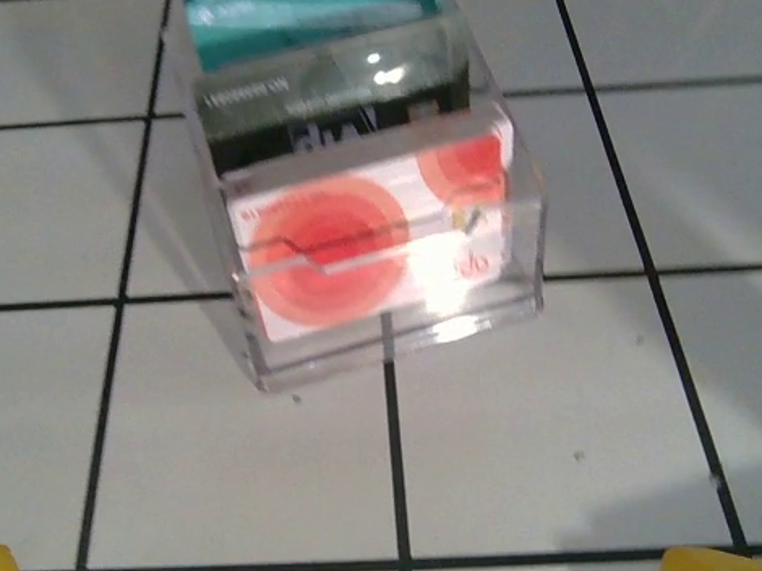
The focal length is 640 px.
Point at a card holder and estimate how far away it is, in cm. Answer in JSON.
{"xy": [381, 240], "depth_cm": 20.6}
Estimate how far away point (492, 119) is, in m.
0.200
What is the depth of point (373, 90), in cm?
21.4
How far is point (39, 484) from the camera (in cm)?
21.0
